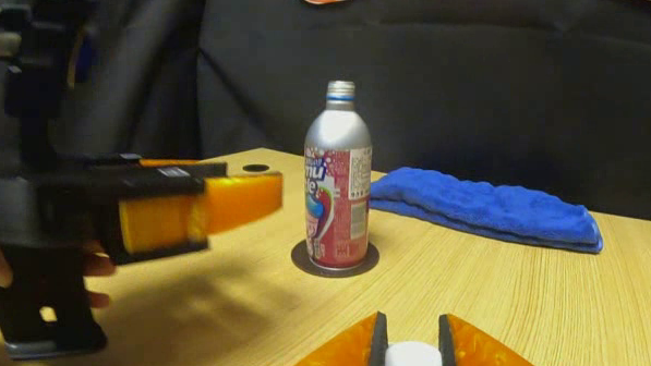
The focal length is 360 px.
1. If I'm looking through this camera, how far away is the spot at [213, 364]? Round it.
Approximately 21 centimetres.
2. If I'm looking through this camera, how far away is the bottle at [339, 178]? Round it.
Approximately 30 centimetres.
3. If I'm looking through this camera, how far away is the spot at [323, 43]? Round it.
Approximately 69 centimetres.
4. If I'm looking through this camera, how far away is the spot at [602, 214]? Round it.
Approximately 43 centimetres.
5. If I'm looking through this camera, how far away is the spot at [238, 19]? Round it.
Approximately 85 centimetres.
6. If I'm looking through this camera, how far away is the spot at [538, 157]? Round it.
Approximately 47 centimetres.
